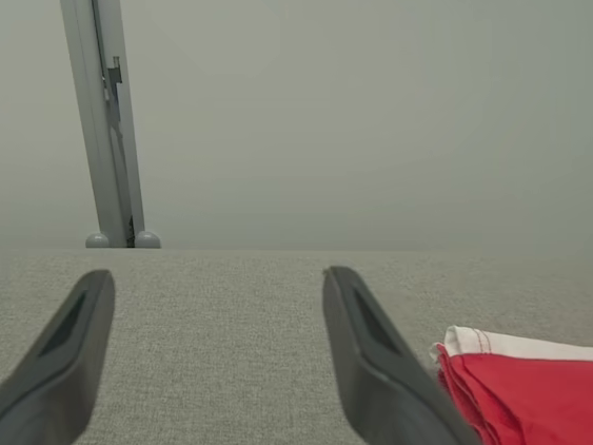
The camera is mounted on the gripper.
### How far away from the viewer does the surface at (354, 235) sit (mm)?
~785mm

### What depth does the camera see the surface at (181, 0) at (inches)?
~25.1in

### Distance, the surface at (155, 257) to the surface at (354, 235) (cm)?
~37.9cm

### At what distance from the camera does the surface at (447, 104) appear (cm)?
~70.1cm

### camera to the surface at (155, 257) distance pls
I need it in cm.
~47.0cm

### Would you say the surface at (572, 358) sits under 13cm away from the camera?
No

